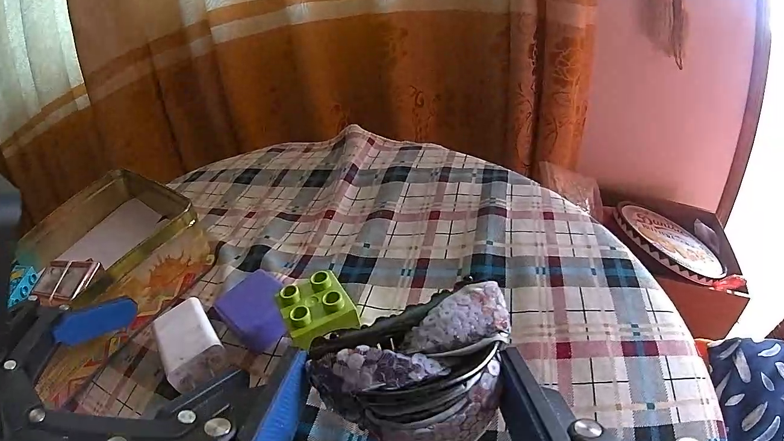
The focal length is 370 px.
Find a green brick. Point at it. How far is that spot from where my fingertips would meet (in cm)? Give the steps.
Where the fingertips would meet: pixel (403, 360), depth ≈ 12.9 cm
Green brick: pixel (317, 306), depth ≈ 16.2 cm
Forward = object depth - fingertip depth = 16.2 - 12.9 = 3.3 cm
Right of the fingertips ≈ -3.8 cm
Down from the fingertips ≈ -1.5 cm
Straight-line distance = sqrt(forward^2 + right^2 + down^2) = sqrt(3.3^2 + (-3.8)^2 + (-1.5)^2) = 5.3 cm
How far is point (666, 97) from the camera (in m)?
0.550
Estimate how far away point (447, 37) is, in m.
0.513
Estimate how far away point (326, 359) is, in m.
0.109
